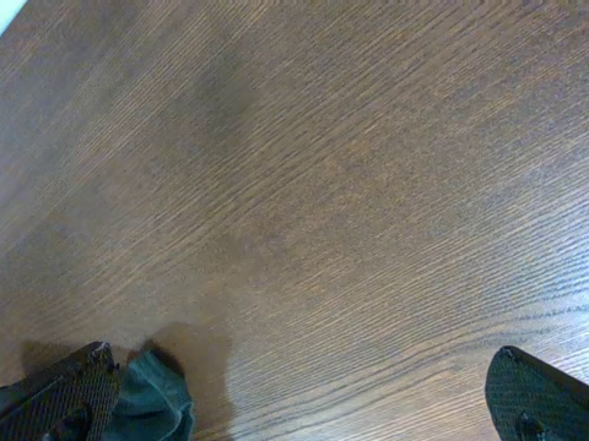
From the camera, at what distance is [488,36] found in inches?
9.00

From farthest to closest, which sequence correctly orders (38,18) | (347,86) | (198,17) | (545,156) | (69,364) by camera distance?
(38,18) → (198,17) → (347,86) → (545,156) → (69,364)

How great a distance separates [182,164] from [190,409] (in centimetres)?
21.1

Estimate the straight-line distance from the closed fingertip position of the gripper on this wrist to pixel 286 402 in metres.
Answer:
0.248

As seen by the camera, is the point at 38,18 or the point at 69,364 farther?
the point at 38,18

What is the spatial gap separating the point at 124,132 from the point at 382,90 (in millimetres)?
208

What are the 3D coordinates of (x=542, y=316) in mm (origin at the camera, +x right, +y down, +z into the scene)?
(155, 60, 244)

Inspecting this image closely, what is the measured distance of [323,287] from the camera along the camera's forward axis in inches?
11.41

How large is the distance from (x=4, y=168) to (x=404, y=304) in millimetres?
380

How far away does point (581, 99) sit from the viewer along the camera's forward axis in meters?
0.219

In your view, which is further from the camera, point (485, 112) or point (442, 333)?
point (442, 333)

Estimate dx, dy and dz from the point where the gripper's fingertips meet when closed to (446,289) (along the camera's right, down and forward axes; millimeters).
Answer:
(99, 11, 166)

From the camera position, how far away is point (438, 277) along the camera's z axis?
0.261 meters

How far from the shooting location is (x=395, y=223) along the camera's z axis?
0.869 ft

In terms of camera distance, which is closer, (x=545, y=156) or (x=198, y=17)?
(x=545, y=156)

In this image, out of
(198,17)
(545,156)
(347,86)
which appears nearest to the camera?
(545,156)

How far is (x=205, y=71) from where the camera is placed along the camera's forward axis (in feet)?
0.959

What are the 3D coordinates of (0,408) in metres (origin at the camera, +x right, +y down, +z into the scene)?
(-0.046, 0.029, 0.063)

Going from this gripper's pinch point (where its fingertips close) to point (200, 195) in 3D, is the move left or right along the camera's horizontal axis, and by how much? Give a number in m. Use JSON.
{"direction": "left", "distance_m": 0.074}

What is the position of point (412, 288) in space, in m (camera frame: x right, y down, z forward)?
(0.080, 0.046, 0.268)

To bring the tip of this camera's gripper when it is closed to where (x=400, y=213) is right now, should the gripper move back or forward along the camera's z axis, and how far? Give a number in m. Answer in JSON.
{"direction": "forward", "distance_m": 0.168}

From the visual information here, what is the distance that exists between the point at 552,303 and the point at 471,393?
3.21 inches

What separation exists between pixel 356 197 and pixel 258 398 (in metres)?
0.184

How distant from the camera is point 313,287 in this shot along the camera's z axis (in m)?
0.292

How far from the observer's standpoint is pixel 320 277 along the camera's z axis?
0.289 metres

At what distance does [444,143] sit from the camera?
0.247m

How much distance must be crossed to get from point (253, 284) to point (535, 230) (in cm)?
19.7
